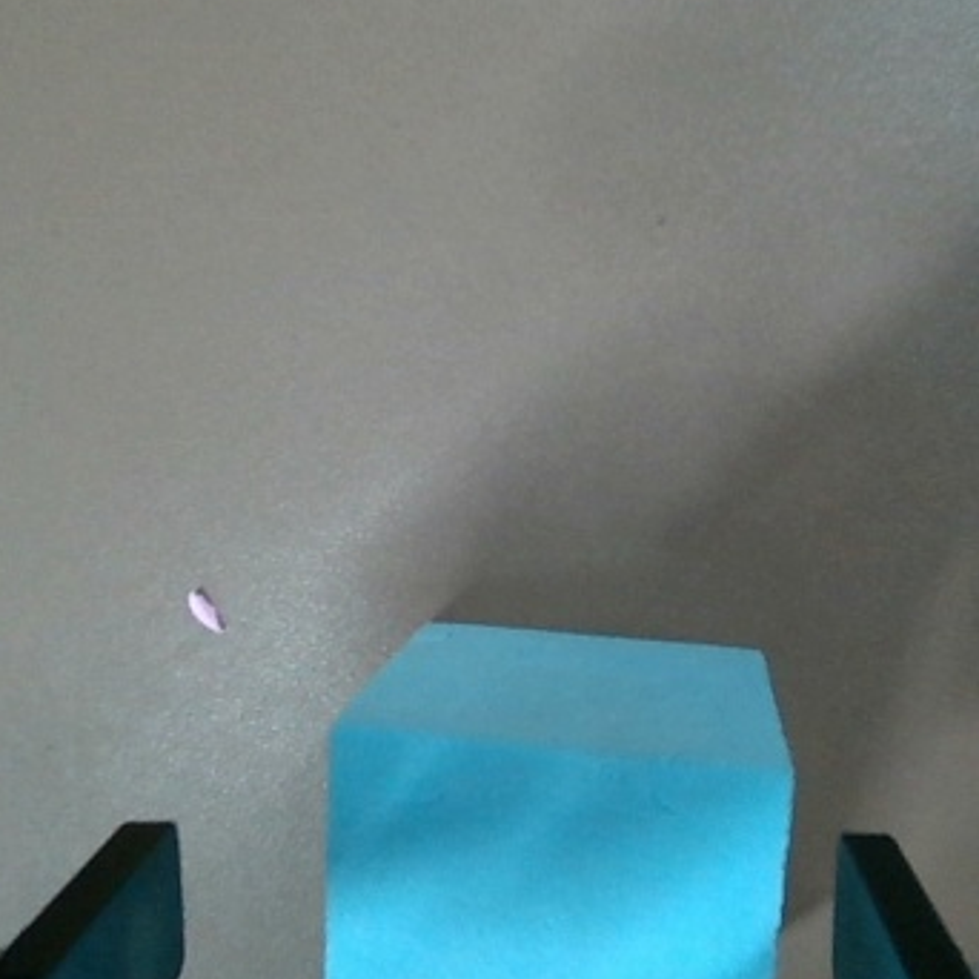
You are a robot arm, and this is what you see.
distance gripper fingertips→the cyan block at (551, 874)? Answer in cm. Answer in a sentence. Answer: The straight-line distance between the gripper tips and the cyan block at (551, 874) is 2.3 cm.
